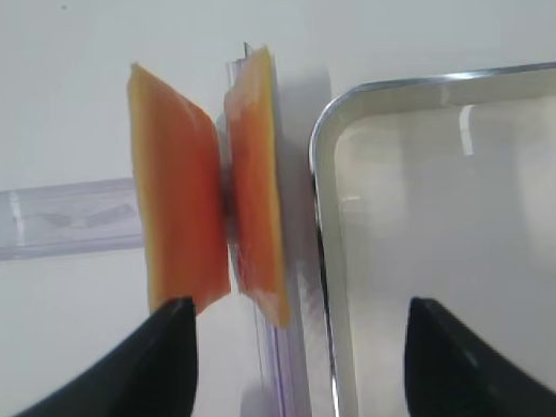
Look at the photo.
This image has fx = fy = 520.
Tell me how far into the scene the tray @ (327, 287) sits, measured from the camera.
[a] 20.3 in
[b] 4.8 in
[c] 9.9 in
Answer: c
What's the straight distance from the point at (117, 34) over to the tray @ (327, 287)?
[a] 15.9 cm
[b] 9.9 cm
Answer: a
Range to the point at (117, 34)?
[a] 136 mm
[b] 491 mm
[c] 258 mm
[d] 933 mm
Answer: c
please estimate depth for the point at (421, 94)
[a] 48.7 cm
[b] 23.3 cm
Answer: b
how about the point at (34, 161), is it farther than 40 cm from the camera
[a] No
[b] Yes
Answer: a
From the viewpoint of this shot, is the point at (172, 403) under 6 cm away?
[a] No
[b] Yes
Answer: a
